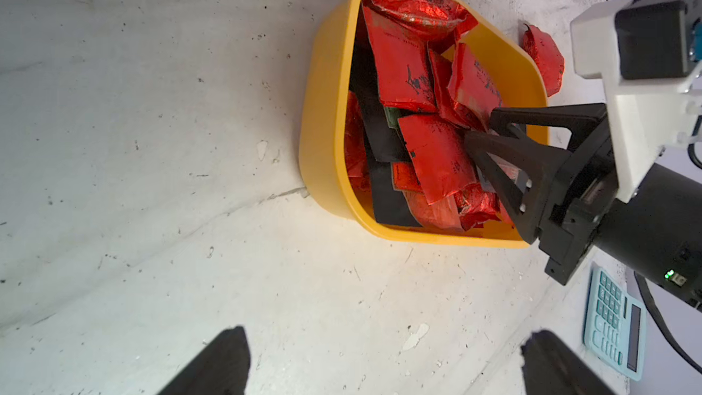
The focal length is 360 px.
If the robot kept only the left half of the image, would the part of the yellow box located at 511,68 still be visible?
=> no
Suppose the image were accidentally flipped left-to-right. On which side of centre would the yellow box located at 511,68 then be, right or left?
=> left
